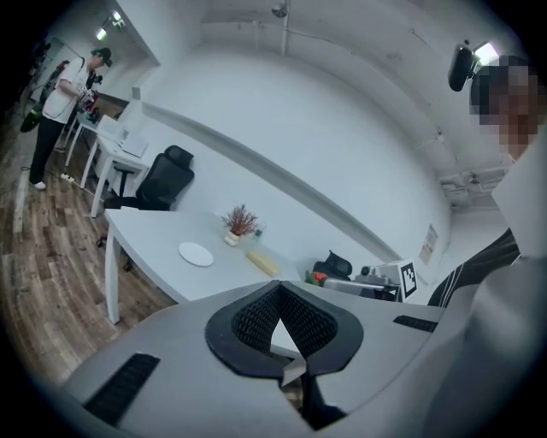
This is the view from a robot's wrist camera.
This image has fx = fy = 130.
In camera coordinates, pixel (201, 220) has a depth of 34.9 in.
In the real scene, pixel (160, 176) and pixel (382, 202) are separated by 94.1 in, point to point.
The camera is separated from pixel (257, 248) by 42.8 in.
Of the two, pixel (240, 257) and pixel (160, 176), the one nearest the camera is pixel (240, 257).
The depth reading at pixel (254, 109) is 42.8 in.
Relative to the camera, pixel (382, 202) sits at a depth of 46.0 in.
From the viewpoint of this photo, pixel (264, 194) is 49.9 in away.
